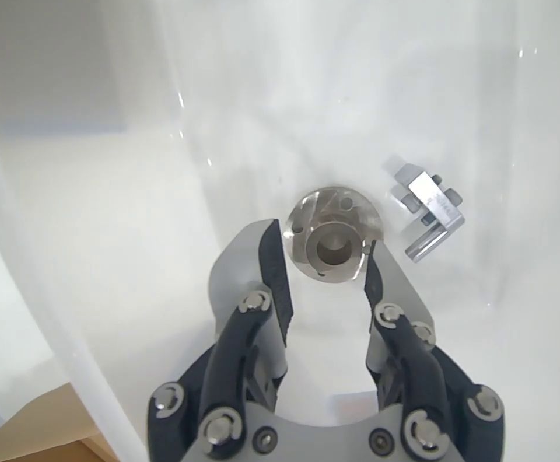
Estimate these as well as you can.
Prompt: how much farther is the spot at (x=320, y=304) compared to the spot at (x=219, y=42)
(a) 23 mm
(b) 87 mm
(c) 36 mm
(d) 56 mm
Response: (c) 36 mm

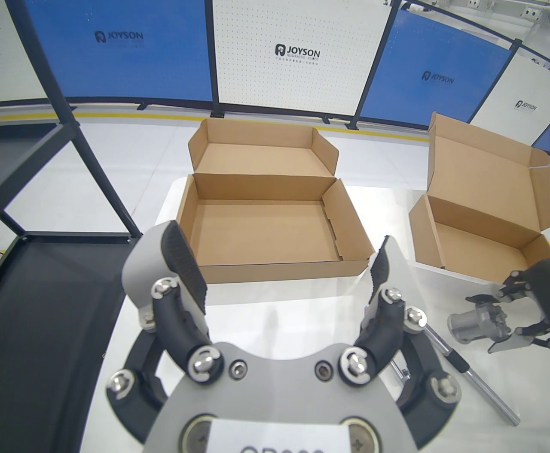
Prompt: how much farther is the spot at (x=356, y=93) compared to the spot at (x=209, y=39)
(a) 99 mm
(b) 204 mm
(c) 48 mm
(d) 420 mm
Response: (d) 420 mm

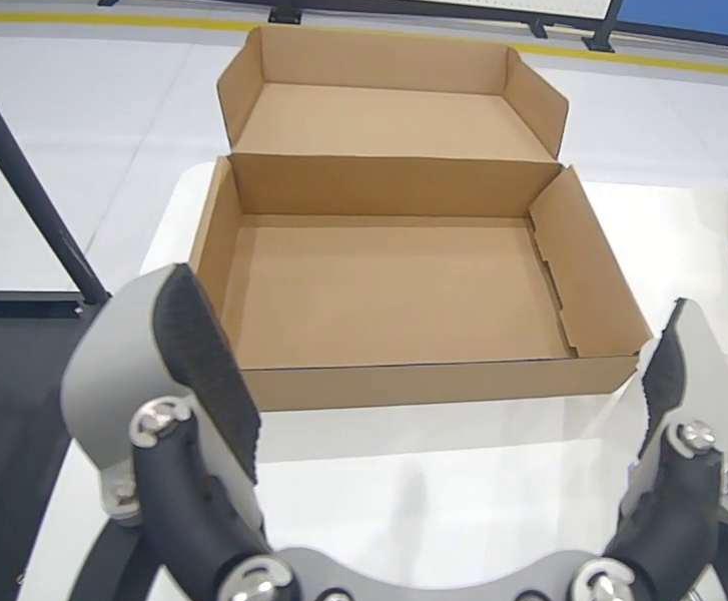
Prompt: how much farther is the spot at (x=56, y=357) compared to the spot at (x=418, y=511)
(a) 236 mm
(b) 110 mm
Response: (a) 236 mm

